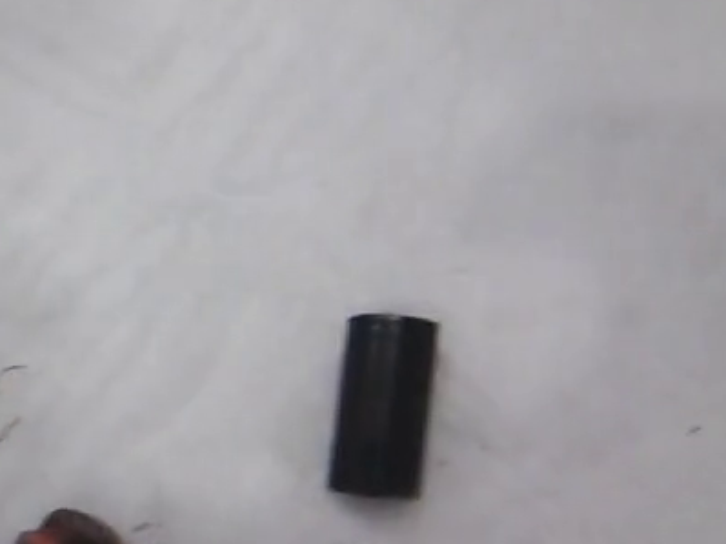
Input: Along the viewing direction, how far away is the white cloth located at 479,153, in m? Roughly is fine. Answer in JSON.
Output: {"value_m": 0.18}
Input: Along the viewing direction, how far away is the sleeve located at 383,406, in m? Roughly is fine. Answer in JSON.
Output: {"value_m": 0.17}
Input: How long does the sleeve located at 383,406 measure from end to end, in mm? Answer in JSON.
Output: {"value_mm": 34}
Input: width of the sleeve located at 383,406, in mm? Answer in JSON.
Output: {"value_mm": 17}
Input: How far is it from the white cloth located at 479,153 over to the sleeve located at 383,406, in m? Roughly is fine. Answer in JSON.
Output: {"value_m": 0.05}
